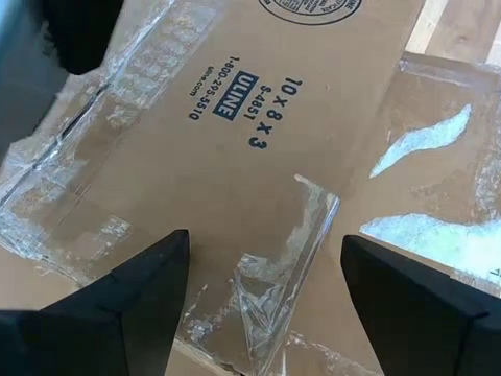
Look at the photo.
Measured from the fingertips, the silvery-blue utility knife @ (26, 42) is 9 centimetres away.
